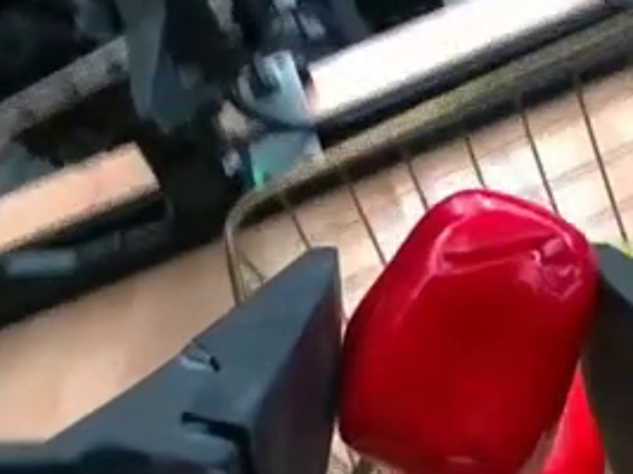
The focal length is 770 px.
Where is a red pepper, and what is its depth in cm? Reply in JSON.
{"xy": [468, 321], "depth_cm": 9.3}
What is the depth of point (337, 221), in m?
0.520
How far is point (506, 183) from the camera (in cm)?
49.2
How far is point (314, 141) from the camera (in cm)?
58.3
